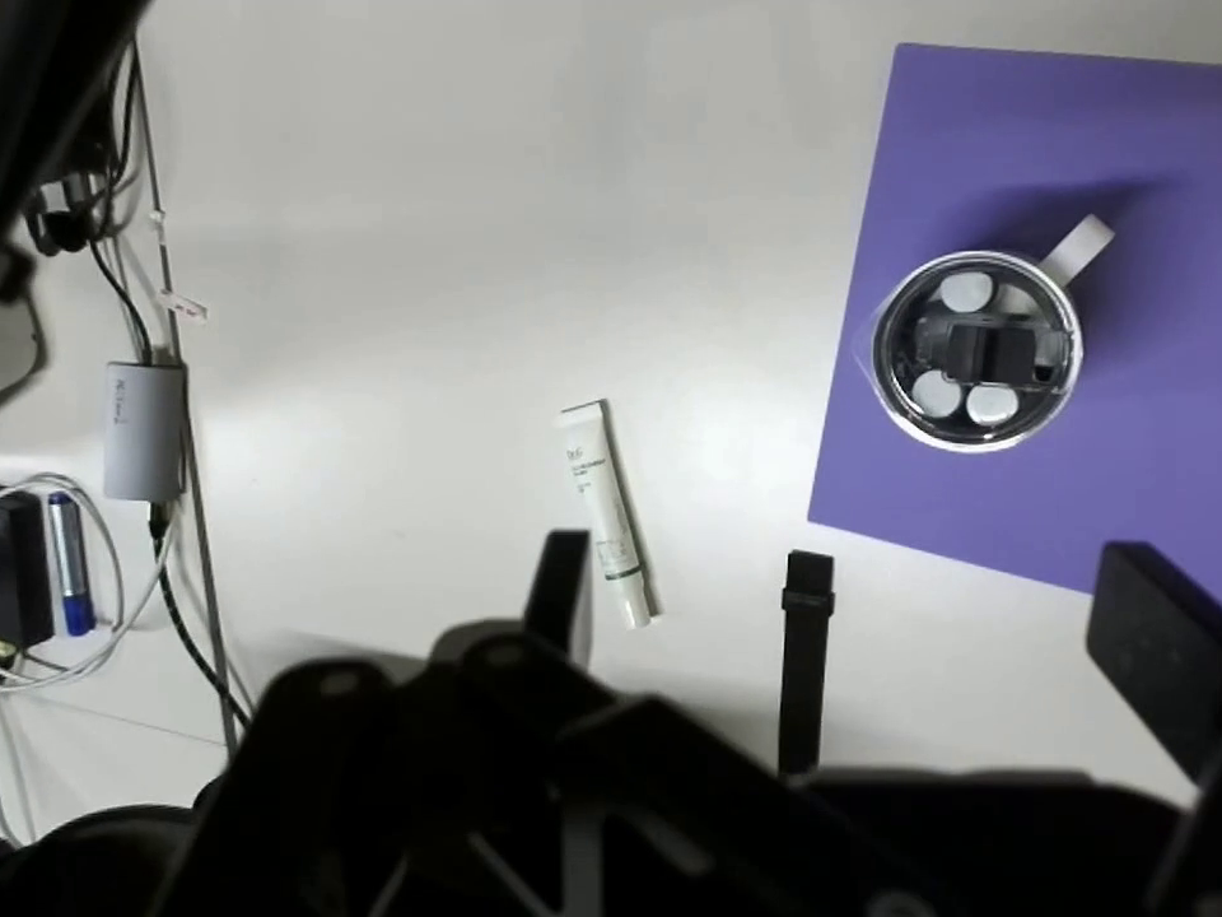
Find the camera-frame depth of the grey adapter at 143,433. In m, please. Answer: 0.702 meters
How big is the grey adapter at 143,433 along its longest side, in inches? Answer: 4.2 inches
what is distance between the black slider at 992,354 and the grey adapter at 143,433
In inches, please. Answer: 24.2 inches
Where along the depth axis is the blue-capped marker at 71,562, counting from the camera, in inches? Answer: 31.3 inches
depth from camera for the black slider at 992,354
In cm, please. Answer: 39.4 centimeters
